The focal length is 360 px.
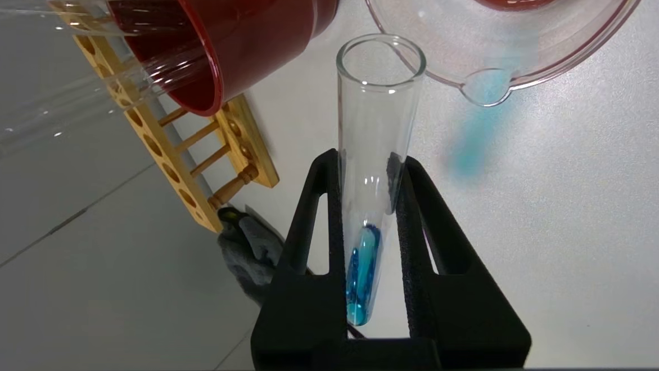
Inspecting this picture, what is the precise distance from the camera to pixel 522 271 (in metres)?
0.24

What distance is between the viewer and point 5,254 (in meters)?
0.42

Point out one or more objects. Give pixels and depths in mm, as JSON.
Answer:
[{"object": "dark-red cup", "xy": [234, 26], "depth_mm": 145}]

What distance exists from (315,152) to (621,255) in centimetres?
21.6

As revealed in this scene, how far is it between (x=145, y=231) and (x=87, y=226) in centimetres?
7.8

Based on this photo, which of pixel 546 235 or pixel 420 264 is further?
pixel 546 235

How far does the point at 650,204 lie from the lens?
0.16m

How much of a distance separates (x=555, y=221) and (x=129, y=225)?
52.3cm

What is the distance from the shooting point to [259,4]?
0.15 metres

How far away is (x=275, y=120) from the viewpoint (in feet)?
1.05

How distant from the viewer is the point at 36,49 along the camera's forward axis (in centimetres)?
38.3

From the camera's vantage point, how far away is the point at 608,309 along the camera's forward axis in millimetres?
210

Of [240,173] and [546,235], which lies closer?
[546,235]

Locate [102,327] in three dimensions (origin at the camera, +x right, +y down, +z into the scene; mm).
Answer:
(-328, 205, 533)

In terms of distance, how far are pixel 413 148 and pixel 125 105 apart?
0.715 feet

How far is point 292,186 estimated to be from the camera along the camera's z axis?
383 mm

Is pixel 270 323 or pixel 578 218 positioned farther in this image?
pixel 578 218

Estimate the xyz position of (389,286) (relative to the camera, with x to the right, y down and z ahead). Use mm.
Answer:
(63, 105, 381)
